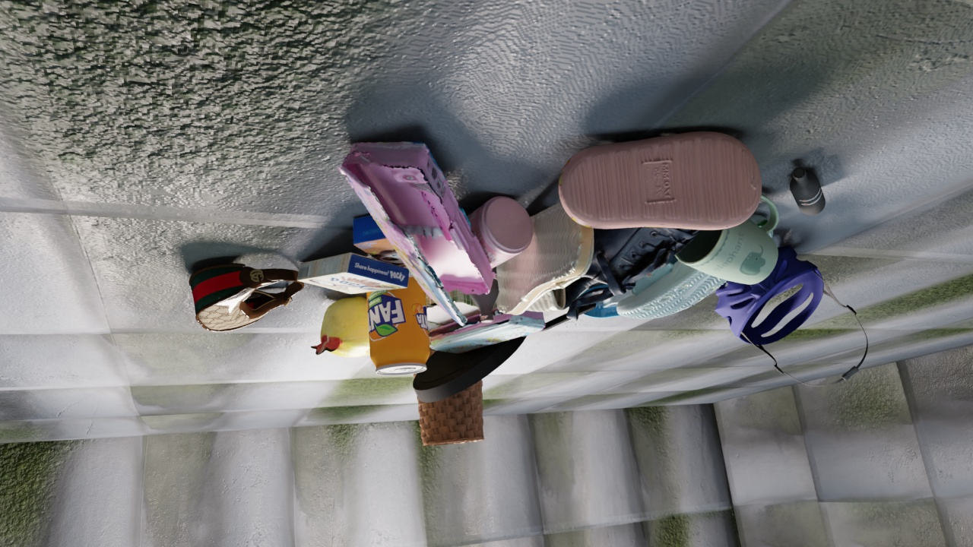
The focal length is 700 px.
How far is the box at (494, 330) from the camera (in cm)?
107.9
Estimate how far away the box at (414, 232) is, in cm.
67.8
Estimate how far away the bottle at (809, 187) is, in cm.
78.4
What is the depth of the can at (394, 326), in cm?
93.2
